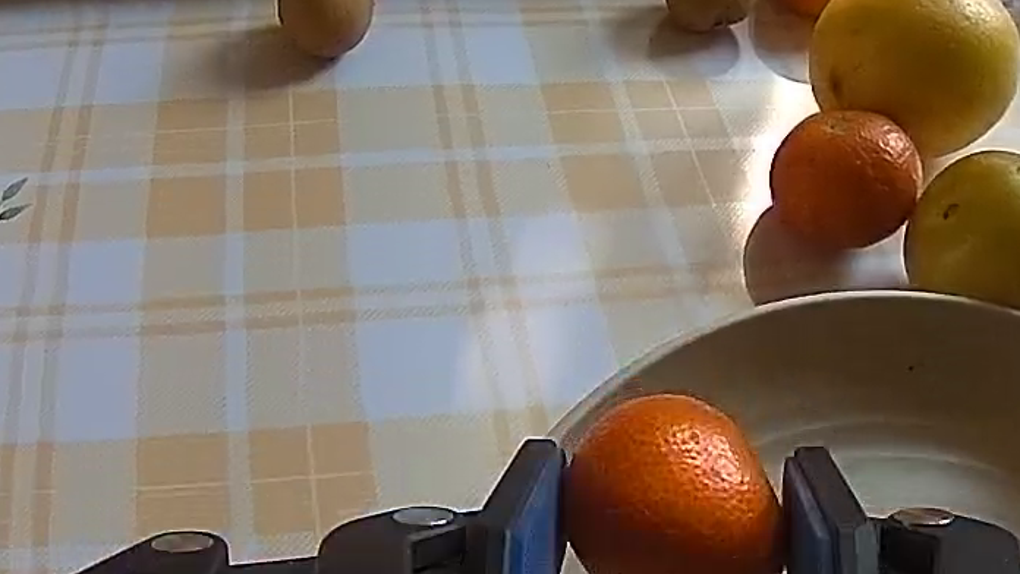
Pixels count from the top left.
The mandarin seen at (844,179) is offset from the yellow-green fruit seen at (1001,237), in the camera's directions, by 3 centimeters to the left, 1 centimeter up and 2 centimeters forward.
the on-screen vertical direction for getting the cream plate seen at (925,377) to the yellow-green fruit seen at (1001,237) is up
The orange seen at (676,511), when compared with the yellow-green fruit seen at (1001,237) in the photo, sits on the left.
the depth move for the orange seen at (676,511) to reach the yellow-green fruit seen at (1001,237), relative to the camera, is farther
